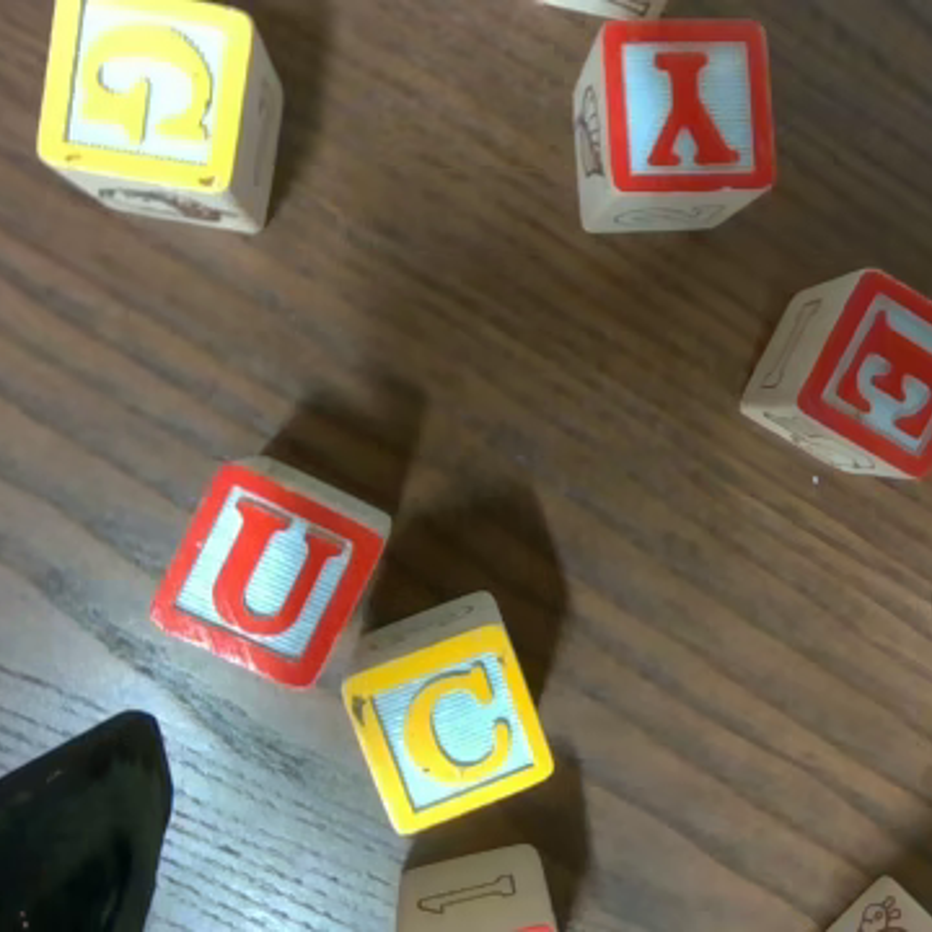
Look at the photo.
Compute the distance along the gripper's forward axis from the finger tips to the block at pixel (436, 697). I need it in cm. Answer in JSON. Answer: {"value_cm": 4.1}
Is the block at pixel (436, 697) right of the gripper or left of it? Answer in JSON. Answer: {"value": "left"}
